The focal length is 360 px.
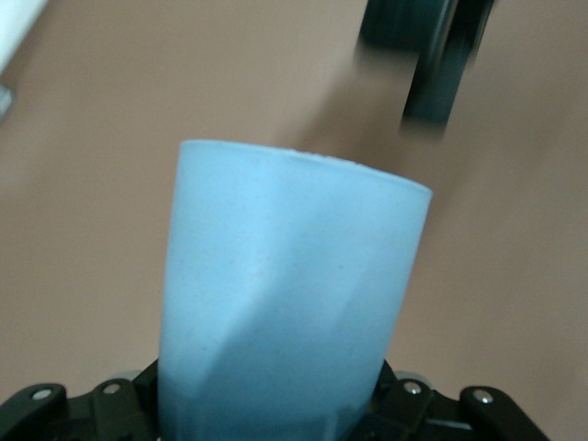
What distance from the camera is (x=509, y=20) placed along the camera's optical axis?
46.9cm

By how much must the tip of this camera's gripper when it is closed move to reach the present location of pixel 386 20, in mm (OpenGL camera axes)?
(65, 188, -53)

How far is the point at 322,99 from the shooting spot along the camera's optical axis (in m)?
0.465

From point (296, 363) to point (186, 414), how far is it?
0.115 feet

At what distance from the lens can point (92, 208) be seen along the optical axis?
458 millimetres

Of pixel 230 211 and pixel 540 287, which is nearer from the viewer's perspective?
pixel 230 211

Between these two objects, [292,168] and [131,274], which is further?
[131,274]

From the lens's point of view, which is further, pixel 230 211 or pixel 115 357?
pixel 115 357

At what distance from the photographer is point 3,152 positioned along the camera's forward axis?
0.460 m

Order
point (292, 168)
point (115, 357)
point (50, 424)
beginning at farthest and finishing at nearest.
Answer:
point (115, 357) → point (50, 424) → point (292, 168)

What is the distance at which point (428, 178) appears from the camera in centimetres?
46.2

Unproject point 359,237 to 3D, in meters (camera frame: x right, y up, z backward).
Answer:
(0.014, -0.003, -0.082)

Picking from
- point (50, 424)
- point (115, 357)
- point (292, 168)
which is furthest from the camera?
point (115, 357)

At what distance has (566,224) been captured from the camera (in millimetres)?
461

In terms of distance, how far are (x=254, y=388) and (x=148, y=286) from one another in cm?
41.3

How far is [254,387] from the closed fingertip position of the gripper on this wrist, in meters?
0.082

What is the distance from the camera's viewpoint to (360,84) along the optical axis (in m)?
0.466

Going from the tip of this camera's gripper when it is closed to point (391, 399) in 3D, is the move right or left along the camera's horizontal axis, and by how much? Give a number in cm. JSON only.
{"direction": "right", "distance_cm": 3.8}

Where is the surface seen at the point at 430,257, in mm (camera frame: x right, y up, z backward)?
(172, -43, -459)

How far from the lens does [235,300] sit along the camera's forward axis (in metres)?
0.082

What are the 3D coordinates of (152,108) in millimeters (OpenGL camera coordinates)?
(-189, 151, -463)

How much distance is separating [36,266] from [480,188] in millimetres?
585

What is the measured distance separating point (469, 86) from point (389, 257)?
46.9 centimetres

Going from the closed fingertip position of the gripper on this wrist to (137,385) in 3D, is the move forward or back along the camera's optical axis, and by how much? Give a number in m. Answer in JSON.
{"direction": "back", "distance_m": 0.050}

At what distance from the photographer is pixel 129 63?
46.5 cm

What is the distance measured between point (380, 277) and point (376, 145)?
1.313 feet

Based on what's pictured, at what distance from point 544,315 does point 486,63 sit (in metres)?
0.338
